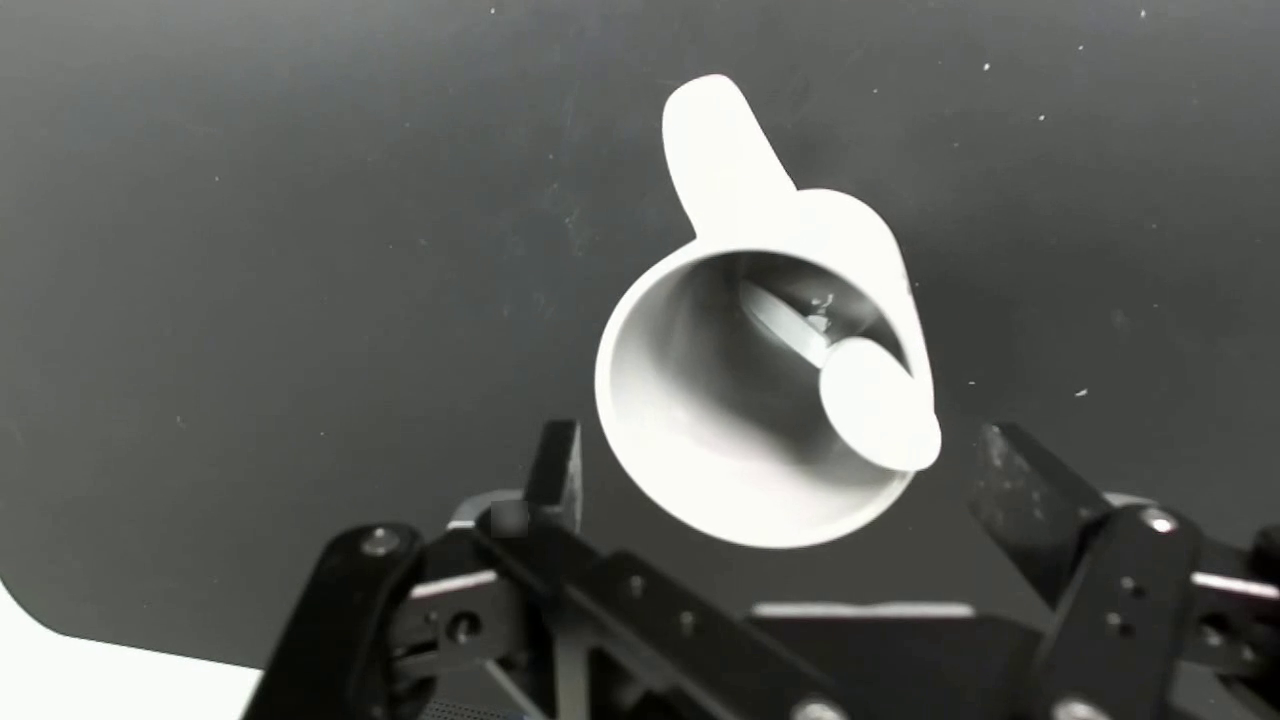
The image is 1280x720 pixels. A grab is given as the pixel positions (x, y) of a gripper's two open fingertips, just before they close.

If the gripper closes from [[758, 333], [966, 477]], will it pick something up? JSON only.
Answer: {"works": true}

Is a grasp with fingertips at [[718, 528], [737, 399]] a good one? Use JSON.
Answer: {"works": true}

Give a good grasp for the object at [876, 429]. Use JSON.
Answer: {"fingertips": [[645, 235], [961, 338]]}

